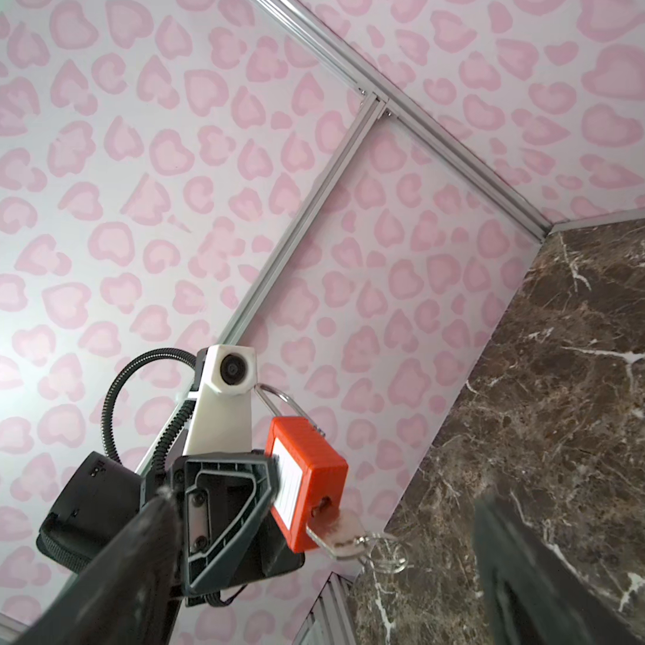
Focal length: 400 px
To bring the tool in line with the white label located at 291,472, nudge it left.
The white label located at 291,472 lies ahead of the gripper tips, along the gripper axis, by 6.7 centimeters.
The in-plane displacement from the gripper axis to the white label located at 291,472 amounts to 1.2 centimeters left and 6.4 centimeters down.
